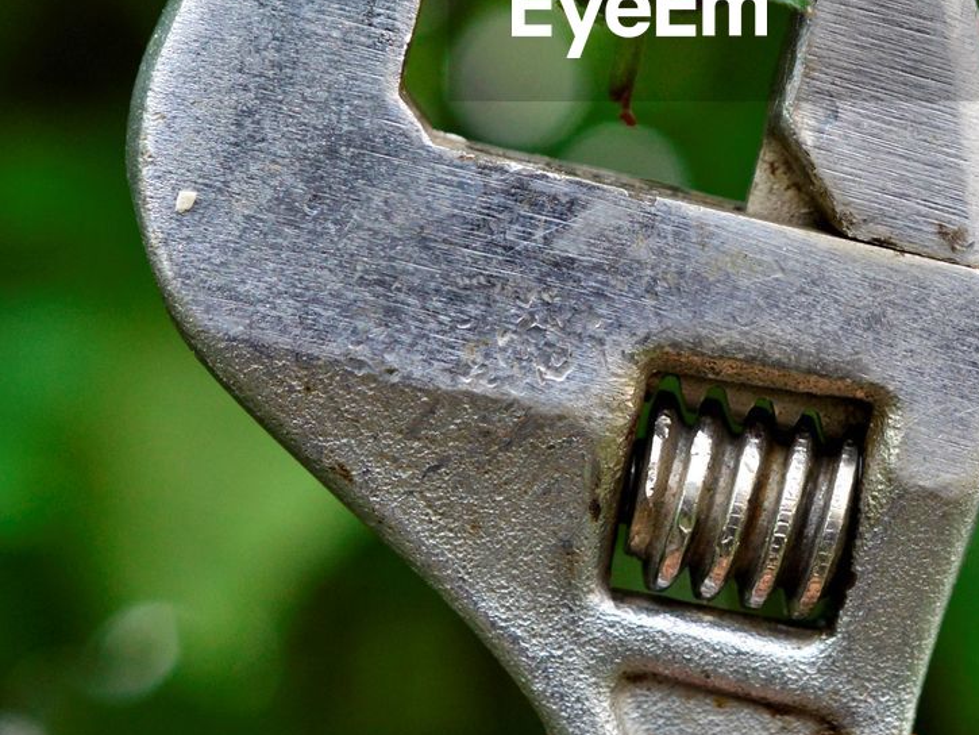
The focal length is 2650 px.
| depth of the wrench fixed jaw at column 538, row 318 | 17.5 centimeters |
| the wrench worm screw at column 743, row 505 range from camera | 17.7 centimeters |
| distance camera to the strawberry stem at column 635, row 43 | 18.1 centimeters |
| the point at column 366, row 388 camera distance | 17.4 centimeters |
